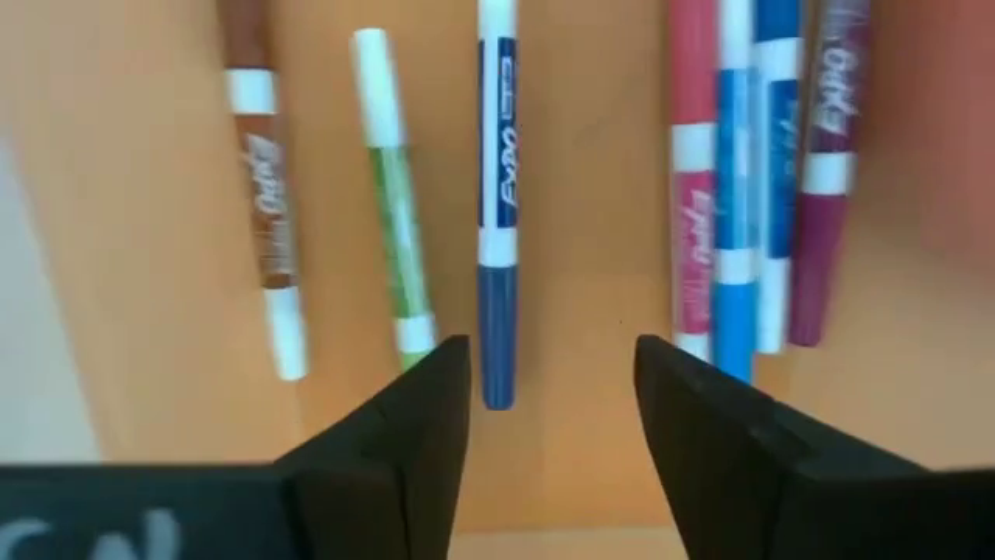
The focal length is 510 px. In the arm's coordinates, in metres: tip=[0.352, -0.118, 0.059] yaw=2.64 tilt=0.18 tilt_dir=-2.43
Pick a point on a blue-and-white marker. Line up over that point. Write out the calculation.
Blue-and-white marker: at (779, 45)
Spot straight below the gripper: (523, 311)
Offset right in the image ~ 0.061 m
Offset up in the image ~ 0.074 m
Image right, in the arm's axes = (cos(yaw), sin(yaw)) = (cos(2.64), sin(2.64)) = (-0.877, 0.481)
Image up, in the arm's axes = (-sin(yaw), cos(yaw)) = (-0.481, -0.877)
Move = offset right * image right + offset up * image up = 0.061 * (-0.877, 0.481) + 0.074 * (-0.481, -0.877) = (-0.089, -0.036) m
New position = tip + move = (0.352, -0.118) + (-0.089, -0.036) = (0.263, -0.154) m
Distance to move = sqrt((-0.089)**2 + (-0.036)**2) = 0.096 m
Lined up before the move (within 0.02 m)? 0.096 >= 0.02, so no
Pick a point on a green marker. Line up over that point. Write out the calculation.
Green marker: at (370, 47)
Spot straight below the gripper: (523, 311)
Offset right in the image ~ -0.043 m
Offset up in the image ~ 0.074 m
Image right, in the arm's axes = (cos(yaw), sin(yaw)) = (cos(2.64), sin(2.64)) = (-0.877, 0.481)
Image up, in the arm's axes = (-sin(yaw), cos(yaw)) = (-0.481, -0.877)
Move = offset right * image right + offset up * image up = -0.043 * (-0.877, 0.481) + 0.074 * (-0.481, -0.877) = (0.002, -0.086) m
New position = tip + move = (0.352, -0.118) + (0.002, -0.086) = (0.354, -0.204) m
Distance to move = sqrt(0.002**2 + (-0.086)**2) = 0.086 m
Lined up before the move (within 0.02 m)? 0.086 >= 0.02, so no
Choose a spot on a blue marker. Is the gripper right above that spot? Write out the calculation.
Blue marker: at (499, 59)
Spot straight below the gripper: (523, 311)
Offset right in the image ~ -0.009 m
Offset up in the image ~ 0.070 m
Image right, in the arm's axes = (cos(yaw), sin(yaw)) = (cos(2.64), sin(2.64)) = (-0.877, 0.481)
Image up, in the arm's axes = (-sin(yaw), cos(yaw)) = (-0.481, -0.877)
Move = offset right * image right + offset up * image up = -0.009 * (-0.877, 0.481) + 0.070 * (-0.481, -0.877) = (-0.026, -0.066) m
New position = tip + move = (0.352, -0.118) + (-0.026, -0.066) = (0.326, -0.184) m
Distance to move = sqrt((-0.026)**2 + (-0.066)**2) = 0.071 m
Lined up (within 0.02 m)? 0.071 >= 0.02, so no
